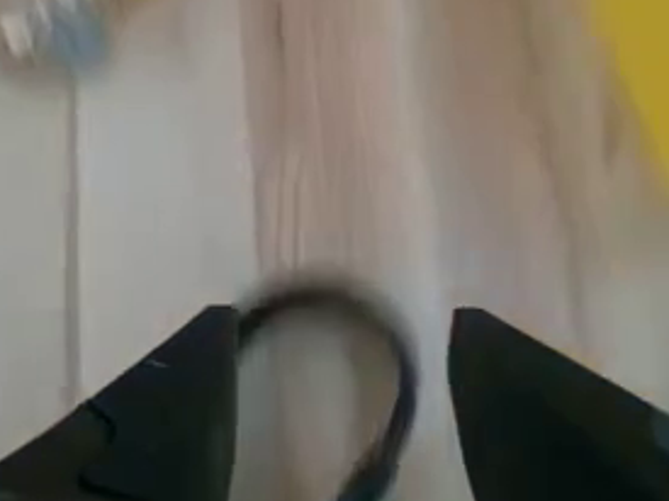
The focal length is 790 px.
- Compute the depth of the spot at column 125, row 23 in camera coordinates.
- 20.4cm, roughly.
- Which object has the greater depth, the spot at column 597, row 59 or the spot at column 495, row 468?
- The spot at column 597, row 59, by depth.
- Estimate the distance that separates the spot at column 307, row 482 and the spot at column 546, row 62.
- I'd say 12.5cm.
- Report the depth value at the spot at column 307, row 482.
- 18.3cm or so.
- please estimate depth for the spot at column 546, row 62
- Close to 21.3cm.
